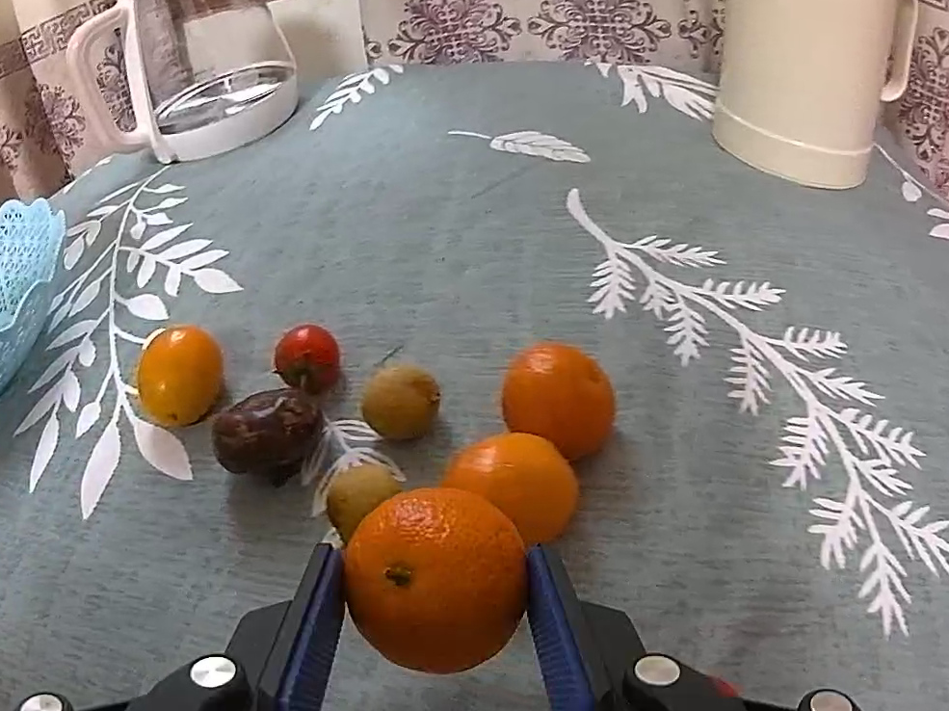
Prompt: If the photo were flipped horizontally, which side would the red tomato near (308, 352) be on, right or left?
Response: Right.

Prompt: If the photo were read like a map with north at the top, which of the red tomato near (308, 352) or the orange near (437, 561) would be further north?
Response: The red tomato.

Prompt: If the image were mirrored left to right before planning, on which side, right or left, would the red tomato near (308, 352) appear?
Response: Right.

